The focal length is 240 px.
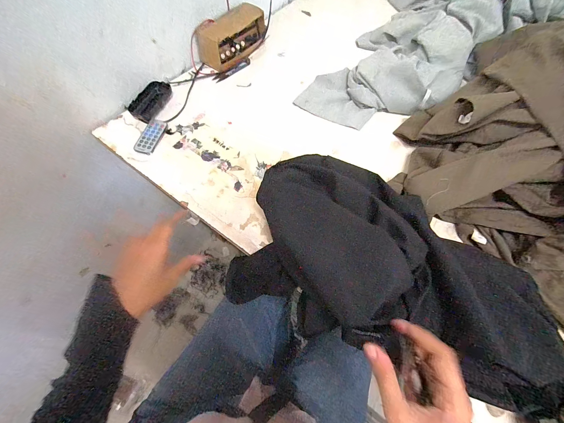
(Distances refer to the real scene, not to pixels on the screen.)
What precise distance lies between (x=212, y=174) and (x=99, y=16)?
32.5 cm

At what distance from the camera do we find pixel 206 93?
22.26 inches

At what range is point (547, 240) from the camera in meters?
0.34

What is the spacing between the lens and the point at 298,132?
0.53 m

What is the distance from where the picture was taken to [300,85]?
582mm

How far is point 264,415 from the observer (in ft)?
1.22

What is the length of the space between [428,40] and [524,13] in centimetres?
20.9

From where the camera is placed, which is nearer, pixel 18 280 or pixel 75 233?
pixel 18 280

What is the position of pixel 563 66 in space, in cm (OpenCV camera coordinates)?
(44.1, -22.8, 37.7)

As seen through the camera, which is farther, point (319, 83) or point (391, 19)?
point (391, 19)

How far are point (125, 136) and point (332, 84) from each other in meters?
0.47

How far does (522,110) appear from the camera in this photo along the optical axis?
0.39 m

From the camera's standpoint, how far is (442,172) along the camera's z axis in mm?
402

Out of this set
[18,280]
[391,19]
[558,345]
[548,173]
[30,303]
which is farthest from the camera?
[391,19]

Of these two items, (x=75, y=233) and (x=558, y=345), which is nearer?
(x=558, y=345)

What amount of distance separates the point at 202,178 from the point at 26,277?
0.47 metres

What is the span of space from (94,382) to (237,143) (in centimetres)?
42.9

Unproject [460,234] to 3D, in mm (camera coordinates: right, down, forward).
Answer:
(309, 40, 418)

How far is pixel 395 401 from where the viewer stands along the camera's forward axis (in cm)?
21.7

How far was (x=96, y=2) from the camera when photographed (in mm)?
405

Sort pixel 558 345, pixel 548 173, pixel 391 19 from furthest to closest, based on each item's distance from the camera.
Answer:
pixel 391 19
pixel 548 173
pixel 558 345

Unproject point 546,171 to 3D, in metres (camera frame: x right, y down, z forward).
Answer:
(0.396, -0.060, 0.361)

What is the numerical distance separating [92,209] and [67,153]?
0.555 feet
